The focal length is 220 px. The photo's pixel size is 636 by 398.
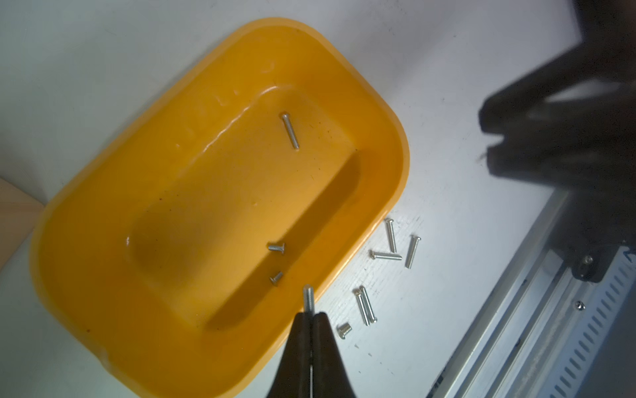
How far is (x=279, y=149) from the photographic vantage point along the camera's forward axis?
220mm

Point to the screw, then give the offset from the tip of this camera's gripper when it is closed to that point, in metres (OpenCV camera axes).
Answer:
(308, 297), offset (-0.003, -0.010, 0.001)

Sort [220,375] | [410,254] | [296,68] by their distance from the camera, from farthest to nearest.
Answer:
[410,254], [296,68], [220,375]

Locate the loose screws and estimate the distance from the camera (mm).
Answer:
(366, 304), 224 mm

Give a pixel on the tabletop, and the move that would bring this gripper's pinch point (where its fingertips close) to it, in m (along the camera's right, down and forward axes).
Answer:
[447,103], offset (0.151, -0.149, 0.157)

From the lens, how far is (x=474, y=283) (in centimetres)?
24.3

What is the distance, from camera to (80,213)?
15.1 cm

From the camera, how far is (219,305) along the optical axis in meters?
0.204

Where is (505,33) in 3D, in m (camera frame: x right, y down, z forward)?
(0.232, -0.185, 0.270)

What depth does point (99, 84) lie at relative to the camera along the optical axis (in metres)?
0.204

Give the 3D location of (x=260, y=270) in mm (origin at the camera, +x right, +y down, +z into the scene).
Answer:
(-51, 66, 211)

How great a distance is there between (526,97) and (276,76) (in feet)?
0.633

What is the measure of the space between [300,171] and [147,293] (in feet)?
0.547

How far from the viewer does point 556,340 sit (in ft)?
0.814

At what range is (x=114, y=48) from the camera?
0.683 feet

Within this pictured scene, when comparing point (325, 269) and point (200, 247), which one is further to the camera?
point (200, 247)

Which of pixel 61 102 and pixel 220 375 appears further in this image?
pixel 61 102

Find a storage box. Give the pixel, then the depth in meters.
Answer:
(395, 165), 0.178 meters

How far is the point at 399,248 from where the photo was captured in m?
0.234

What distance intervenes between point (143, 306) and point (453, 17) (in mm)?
421

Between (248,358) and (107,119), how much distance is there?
23.0 cm
